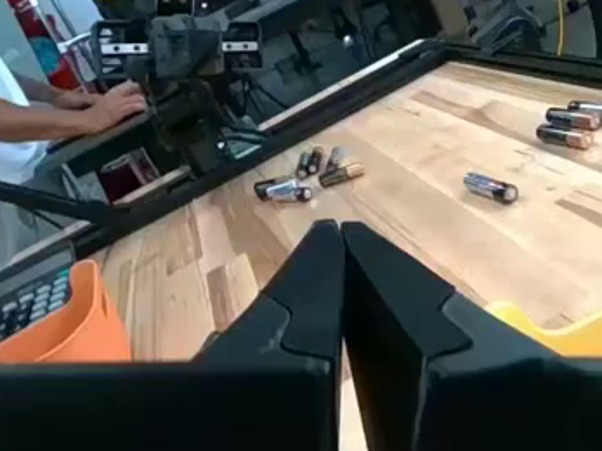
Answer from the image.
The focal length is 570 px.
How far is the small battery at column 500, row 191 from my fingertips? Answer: Around 35.7 centimetres to the small battery at column 500, row 191.
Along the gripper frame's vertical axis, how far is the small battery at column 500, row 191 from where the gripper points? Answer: Move 12.9 centimetres down.
